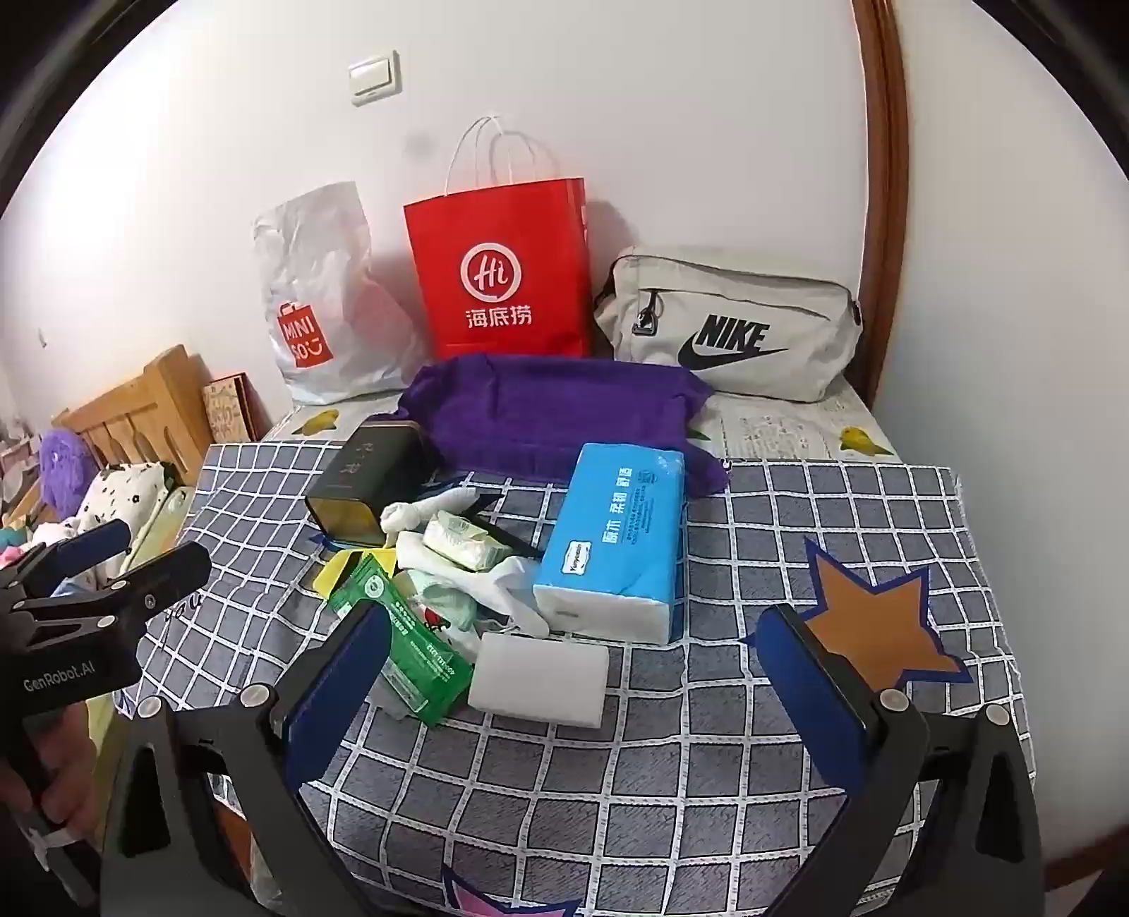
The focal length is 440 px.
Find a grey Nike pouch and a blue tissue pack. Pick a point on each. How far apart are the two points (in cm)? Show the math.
Grey Nike pouch: pixel (754, 332), depth ≈ 49.1 cm
Blue tissue pack: pixel (605, 580), depth ≈ 26.4 cm
Difference in the image plane ≈ 32.3 cm
Depth difference = 49.1 - 26.4 = 22.7 cm
Straight-line distance = √(difference in the image plane² + depth difference²) = √(32.3² + 22.7²) = 39.5 cm
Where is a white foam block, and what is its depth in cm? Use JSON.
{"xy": [523, 676], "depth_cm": 24.1}
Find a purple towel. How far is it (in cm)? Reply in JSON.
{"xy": [492, 412], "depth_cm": 52.6}
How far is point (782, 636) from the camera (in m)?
0.083
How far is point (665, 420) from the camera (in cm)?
45.1
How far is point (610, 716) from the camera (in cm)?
24.7
